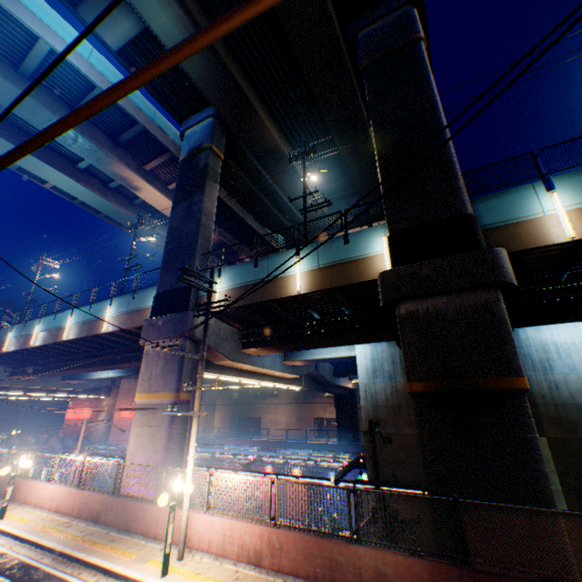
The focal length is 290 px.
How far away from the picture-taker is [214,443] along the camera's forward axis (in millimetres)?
37094

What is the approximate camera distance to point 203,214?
61.6 ft

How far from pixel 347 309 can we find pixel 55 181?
2814 centimetres

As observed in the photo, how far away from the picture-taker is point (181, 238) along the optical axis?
18.6 meters

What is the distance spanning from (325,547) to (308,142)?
26521 millimetres

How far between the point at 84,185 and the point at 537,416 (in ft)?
122

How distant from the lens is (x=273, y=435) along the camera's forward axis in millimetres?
55406

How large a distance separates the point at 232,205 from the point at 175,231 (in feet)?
44.8

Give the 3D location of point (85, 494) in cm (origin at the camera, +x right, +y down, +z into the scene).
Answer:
(-890, 882, 1263)

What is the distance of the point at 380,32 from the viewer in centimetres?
1619

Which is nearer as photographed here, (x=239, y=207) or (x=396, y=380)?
(x=396, y=380)

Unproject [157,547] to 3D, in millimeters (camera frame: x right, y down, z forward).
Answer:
(-4435, 8552, 9688)

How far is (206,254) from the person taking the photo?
58.1ft

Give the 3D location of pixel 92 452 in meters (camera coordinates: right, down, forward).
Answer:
(-27.42, 22.27, 40.16)

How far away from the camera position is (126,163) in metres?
24.5

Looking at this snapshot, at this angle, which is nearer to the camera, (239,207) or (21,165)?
(21,165)

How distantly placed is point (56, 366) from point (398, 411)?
31150mm

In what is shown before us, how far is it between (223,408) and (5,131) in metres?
55.7

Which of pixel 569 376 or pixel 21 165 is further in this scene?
pixel 21 165

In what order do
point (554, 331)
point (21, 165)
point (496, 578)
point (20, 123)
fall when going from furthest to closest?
point (21, 165) → point (20, 123) → point (554, 331) → point (496, 578)

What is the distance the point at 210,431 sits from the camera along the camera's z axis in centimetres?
6500

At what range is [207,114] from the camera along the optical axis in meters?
22.2

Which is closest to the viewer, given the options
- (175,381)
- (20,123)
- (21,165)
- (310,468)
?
(175,381)
